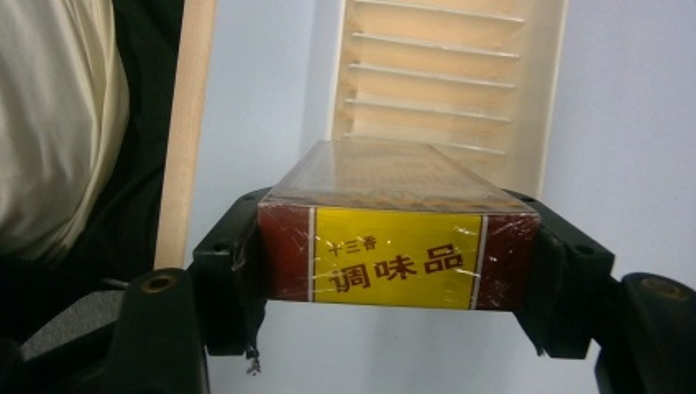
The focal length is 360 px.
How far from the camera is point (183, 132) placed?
0.330 metres

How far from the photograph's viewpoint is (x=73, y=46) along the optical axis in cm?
29.4

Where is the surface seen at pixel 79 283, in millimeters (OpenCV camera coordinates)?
(-300, 97, 396)

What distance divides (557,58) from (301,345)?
308mm

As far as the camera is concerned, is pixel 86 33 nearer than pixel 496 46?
No

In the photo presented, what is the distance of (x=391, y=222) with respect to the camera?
69mm

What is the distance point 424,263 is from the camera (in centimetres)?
7.1

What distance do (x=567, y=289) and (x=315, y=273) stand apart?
0.048 meters

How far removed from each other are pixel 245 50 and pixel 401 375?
0.331 metres

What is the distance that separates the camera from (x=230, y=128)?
1.037 ft

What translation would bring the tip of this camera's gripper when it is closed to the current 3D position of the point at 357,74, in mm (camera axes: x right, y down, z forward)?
(-2, -95, 147)

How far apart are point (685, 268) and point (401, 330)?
27.8 centimetres

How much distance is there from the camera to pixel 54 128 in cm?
30.4

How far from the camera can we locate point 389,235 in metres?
0.070

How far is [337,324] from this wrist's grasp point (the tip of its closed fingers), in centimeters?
24.9

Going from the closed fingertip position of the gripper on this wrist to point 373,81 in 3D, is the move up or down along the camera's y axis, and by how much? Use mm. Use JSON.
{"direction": "up", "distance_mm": 91}

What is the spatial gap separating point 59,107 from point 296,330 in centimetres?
28.3

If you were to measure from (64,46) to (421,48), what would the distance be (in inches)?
11.37

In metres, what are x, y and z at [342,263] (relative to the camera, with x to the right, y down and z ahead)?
(-0.001, 0.013, 0.071)

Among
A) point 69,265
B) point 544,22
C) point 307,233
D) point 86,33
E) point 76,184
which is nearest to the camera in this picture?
point 307,233

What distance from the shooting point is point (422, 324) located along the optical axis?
0.335 meters

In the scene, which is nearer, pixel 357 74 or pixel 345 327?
pixel 357 74

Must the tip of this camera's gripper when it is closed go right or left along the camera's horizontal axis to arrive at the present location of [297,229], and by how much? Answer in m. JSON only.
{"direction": "left", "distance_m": 0.019}

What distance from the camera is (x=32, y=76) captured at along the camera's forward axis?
0.283m

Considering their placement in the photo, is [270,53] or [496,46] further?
[270,53]

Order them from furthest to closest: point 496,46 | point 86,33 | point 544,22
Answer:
point 86,33, point 496,46, point 544,22

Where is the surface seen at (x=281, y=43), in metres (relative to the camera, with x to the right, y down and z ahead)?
(-0.058, -0.134, 0.312)
